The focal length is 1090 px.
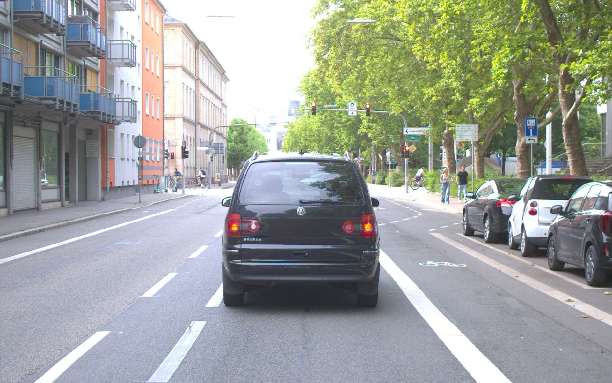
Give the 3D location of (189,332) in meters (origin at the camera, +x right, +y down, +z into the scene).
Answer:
(-1.10, 1.38, 10.50)

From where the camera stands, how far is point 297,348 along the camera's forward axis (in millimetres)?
9629

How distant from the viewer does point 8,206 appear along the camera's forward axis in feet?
112

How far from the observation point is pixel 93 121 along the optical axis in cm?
4754

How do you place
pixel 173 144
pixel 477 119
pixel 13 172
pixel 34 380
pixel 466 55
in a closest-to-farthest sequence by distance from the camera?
pixel 34 380, pixel 13 172, pixel 466 55, pixel 477 119, pixel 173 144

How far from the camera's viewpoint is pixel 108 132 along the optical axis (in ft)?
168

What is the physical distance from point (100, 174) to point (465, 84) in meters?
17.5

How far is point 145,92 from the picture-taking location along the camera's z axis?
202 ft

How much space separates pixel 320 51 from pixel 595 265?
49.6 metres

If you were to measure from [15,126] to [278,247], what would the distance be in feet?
84.4

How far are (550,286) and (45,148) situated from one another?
27.2m

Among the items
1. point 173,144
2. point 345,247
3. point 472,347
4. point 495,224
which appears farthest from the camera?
point 173,144

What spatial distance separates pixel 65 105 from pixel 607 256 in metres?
24.4

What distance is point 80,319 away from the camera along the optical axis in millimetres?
11430

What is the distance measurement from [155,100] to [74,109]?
2857 cm

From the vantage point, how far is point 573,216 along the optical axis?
17220 mm

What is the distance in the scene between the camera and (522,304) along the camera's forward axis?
13.3 m

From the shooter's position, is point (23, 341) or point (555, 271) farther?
point (555, 271)

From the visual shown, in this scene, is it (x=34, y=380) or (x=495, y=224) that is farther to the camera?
(x=495, y=224)

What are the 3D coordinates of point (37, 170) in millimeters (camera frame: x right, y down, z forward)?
(-9279, -606, 38078)

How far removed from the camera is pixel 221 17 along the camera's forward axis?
5144 centimetres

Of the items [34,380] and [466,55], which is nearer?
[34,380]

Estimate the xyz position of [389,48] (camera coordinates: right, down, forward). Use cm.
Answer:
(543, -881, 6961)
